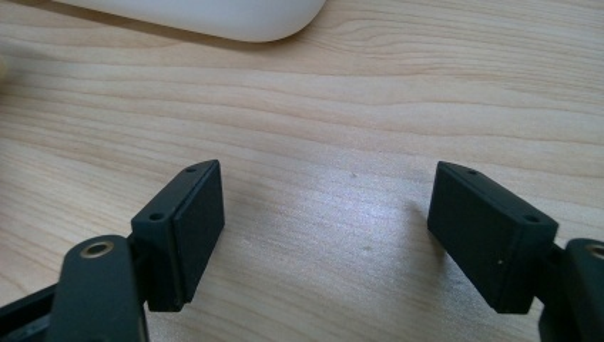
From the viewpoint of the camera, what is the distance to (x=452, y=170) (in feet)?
0.262

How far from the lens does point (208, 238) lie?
81mm

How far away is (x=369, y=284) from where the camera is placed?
0.306 feet

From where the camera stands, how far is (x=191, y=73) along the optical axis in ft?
0.443

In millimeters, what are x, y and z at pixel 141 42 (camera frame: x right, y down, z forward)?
(-75, -60, 144)

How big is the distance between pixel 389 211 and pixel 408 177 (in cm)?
1.5

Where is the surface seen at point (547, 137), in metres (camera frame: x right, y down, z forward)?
(0.096, -0.013, 0.120)

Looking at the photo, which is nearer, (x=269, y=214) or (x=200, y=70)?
(x=269, y=214)

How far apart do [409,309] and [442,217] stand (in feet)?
0.096

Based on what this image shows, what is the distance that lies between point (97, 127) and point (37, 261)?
5.2cm

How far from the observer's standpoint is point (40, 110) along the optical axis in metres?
0.126

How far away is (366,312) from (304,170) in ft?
0.166

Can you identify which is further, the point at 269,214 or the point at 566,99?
the point at 566,99

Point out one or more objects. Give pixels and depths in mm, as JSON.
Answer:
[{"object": "white bin", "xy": [214, 17], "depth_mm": 127}]

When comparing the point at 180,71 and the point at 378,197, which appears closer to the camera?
the point at 378,197

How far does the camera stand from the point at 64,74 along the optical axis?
0.135m

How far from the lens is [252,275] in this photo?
95mm

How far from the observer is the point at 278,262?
0.096 m
